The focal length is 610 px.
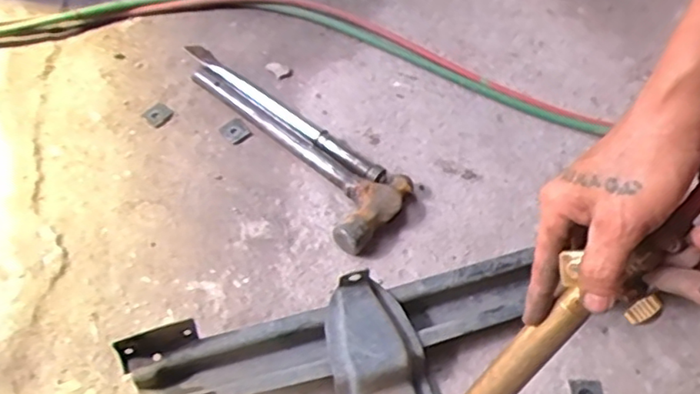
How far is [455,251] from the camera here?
2.370 feet

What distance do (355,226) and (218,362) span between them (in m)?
0.206

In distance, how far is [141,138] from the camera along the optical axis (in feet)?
2.658

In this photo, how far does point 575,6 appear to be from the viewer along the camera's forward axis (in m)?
0.946

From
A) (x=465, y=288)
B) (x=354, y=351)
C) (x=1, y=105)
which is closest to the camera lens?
(x=354, y=351)

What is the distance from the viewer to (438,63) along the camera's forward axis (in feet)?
2.924

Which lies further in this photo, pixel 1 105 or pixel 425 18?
pixel 425 18

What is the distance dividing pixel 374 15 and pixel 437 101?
7.58 inches

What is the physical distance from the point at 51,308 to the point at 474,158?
53.6 cm

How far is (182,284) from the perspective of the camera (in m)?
0.701

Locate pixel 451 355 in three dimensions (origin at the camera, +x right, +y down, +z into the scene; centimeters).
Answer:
(10.7, 16.7, 64.6)

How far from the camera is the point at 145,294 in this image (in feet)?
2.283

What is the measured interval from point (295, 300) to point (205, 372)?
0.126m

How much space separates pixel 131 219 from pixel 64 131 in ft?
0.561

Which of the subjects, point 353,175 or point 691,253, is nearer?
point 691,253

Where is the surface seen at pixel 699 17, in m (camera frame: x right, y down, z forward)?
(0.181, -0.093, 0.317)

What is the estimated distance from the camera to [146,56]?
0.896 metres

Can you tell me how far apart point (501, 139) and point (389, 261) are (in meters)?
0.238

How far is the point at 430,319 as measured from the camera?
2.167ft

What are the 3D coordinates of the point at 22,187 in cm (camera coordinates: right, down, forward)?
(-41.1, -1.2, 77.0)

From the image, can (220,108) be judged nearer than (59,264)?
No

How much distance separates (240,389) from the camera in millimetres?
586

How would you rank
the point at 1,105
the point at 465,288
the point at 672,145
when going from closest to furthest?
the point at 672,145 < the point at 465,288 < the point at 1,105
